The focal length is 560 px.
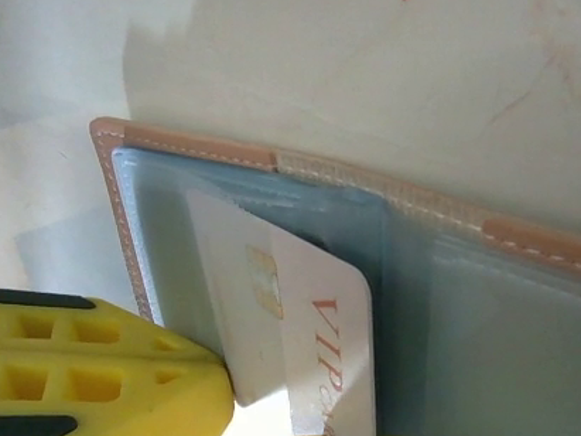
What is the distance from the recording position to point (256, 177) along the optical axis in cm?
10.4

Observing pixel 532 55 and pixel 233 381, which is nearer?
pixel 532 55

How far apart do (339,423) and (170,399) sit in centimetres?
3.7

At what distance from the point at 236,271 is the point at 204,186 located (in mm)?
18

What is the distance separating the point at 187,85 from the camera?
0.12m

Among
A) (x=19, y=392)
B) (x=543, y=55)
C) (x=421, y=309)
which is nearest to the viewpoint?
(x=543, y=55)

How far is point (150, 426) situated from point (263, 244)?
0.04 m

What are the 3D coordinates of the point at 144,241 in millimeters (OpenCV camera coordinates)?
(-35, 6, 139)

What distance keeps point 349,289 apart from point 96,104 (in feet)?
0.32

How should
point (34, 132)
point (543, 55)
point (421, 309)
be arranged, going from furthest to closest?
point (34, 132), point (421, 309), point (543, 55)

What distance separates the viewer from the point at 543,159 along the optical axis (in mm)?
67

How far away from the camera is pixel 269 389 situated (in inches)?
4.27

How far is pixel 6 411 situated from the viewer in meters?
0.10

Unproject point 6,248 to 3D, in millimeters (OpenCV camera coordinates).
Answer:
(-126, 14, 260)

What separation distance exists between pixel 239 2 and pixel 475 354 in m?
0.07

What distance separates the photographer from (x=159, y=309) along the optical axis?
0.15m

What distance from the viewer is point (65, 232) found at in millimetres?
198

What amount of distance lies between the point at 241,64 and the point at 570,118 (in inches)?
2.31

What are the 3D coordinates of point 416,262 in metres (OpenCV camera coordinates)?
(0.020, 0.007, 0.085)

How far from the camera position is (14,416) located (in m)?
0.10

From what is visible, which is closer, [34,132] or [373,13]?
[373,13]

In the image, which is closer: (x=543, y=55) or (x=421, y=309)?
(x=543, y=55)

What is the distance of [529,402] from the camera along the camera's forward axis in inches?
3.09
